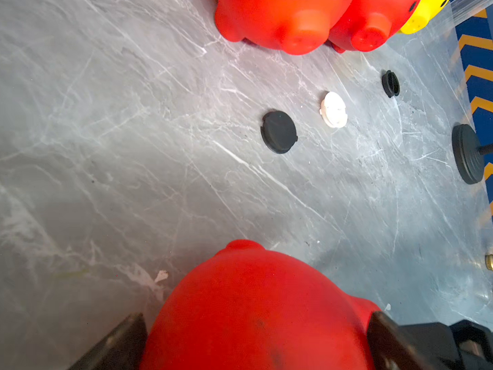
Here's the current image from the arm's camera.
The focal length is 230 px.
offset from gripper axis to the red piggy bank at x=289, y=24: Right: 20 millimeters / up: 114 millimeters.
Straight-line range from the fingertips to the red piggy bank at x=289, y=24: 163 millimeters.
